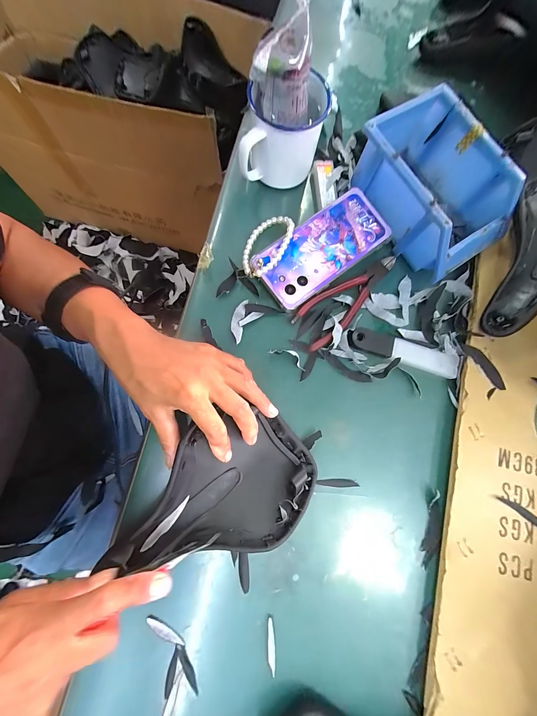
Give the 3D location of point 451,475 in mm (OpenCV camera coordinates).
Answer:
(195, 126, 278)

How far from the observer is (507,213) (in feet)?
0.999

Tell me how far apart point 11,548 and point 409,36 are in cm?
89.8

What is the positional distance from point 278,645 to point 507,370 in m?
0.376

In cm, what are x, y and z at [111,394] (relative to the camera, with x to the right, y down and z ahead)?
(-23.8, 5.6, 39.5)

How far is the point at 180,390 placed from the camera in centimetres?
20.8

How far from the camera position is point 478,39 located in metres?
0.387

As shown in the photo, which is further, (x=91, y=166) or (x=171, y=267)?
(x=171, y=267)

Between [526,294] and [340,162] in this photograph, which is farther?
[340,162]

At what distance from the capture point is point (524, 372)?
30.3 cm

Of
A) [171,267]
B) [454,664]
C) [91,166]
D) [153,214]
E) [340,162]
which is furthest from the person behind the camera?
[171,267]

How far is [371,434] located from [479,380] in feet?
0.446

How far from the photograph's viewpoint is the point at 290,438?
0.883 ft

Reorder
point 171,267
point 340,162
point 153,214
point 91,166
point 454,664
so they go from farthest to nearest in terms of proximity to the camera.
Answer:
point 171,267 → point 153,214 → point 91,166 → point 340,162 → point 454,664

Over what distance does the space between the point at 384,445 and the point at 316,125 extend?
13.70 inches

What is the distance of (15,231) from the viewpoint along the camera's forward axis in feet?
0.842

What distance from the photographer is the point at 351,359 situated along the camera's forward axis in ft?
0.995

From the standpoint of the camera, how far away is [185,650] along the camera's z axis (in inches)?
9.42

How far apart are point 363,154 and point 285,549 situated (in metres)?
0.439

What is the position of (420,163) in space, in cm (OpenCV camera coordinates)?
(20.0, -25.7, 34.5)

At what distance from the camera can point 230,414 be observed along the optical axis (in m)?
0.227

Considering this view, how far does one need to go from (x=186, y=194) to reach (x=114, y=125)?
7.30 inches
